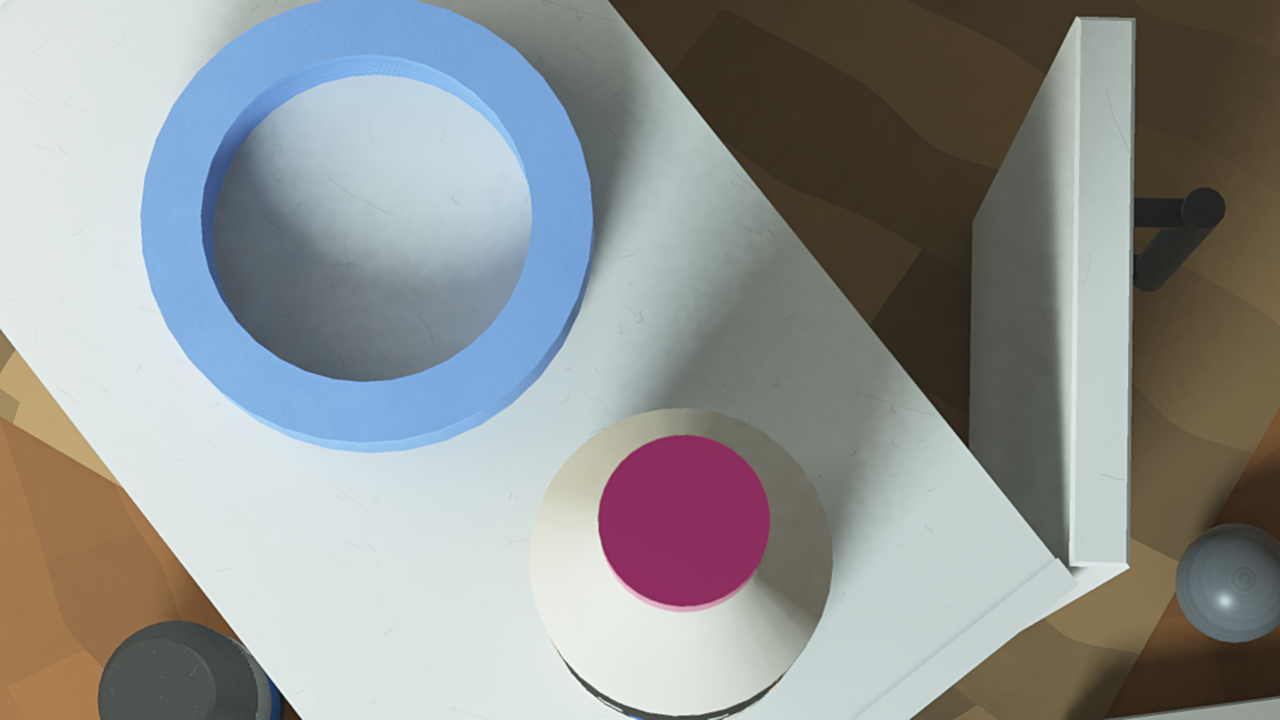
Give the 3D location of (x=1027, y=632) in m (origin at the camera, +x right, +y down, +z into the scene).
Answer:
(0.121, 0.085, 1.215)

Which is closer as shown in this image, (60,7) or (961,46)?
(60,7)

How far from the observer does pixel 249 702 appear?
1118 mm

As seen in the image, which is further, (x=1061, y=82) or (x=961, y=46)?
(x=961, y=46)

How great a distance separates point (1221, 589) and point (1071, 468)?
11.28 inches

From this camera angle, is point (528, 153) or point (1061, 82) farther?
point (1061, 82)

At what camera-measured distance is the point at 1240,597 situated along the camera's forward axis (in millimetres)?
1181

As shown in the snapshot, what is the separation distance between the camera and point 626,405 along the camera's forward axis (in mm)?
910

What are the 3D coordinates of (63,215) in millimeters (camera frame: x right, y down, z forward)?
(-136, -34, 916)

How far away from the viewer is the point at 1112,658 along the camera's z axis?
1.21 m

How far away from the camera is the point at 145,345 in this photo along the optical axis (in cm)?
91.3

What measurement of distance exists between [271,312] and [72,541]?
12.94 inches

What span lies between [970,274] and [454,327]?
0.35 m

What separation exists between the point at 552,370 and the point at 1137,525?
1.175 feet

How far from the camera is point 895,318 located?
4.028ft

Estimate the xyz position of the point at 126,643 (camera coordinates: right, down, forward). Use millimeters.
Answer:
(-147, 81, 1117)

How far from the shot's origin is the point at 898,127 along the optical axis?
1.24 metres

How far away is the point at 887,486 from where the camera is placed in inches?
35.73

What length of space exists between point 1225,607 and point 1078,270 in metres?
0.29

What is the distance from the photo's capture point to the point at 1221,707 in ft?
3.89

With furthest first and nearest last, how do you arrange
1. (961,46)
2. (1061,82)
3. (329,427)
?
(961,46) > (1061,82) > (329,427)

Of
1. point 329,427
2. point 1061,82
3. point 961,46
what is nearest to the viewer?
point 329,427

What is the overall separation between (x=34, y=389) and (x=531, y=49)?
14.06 inches
